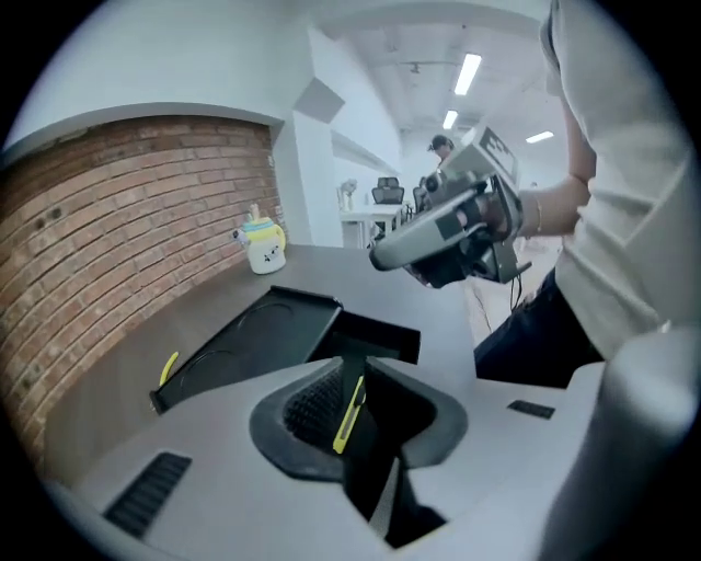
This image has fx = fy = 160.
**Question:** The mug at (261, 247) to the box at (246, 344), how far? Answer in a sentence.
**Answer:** The box at (246, 344) lies at a distance from the mug at (261, 247) of about 360 millimetres.

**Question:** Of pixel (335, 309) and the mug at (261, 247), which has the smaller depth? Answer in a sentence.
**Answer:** Weighing pixel (335, 309) against the mug at (261, 247) for camera distance, the nearer is pixel (335, 309).

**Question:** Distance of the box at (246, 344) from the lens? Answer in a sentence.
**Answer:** The box at (246, 344) is at a depth of 175 millimetres.

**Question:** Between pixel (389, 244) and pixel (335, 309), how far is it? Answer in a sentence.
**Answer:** The real-world distance between pixel (335, 309) and pixel (389, 244) is approximately 134 millimetres.

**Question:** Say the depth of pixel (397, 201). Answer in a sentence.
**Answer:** The picture puts pixel (397, 201) at a depth of 2360 millimetres.

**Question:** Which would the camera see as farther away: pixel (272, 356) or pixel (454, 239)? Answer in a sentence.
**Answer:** Measured from the camera, the farther of pixel (272, 356) and pixel (454, 239) is pixel (272, 356).

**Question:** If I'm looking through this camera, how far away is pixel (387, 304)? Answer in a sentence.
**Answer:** From where the picture was taken, pixel (387, 304) is about 337 millimetres away.

